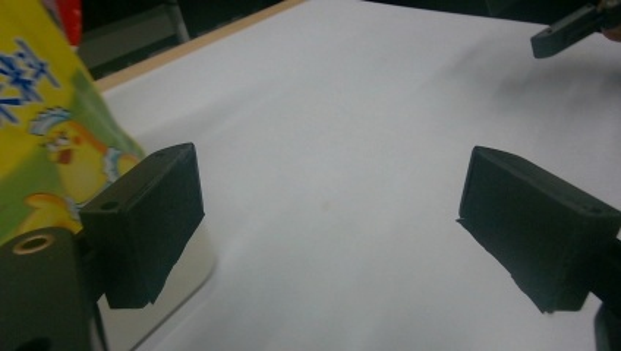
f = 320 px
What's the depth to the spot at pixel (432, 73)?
The image puts the spot at pixel (432, 73) at a depth of 36.7 centimeters.

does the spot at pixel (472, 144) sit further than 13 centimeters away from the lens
yes

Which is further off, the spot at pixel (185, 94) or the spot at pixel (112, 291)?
Between the spot at pixel (185, 94) and the spot at pixel (112, 291), the greater distance from the camera belongs to the spot at pixel (185, 94).

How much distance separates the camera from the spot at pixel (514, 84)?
The spot at pixel (514, 84) sits 33.8 centimeters from the camera.

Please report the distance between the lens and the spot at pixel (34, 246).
The distance between the lens and the spot at pixel (34, 246) is 6.4 centimeters.

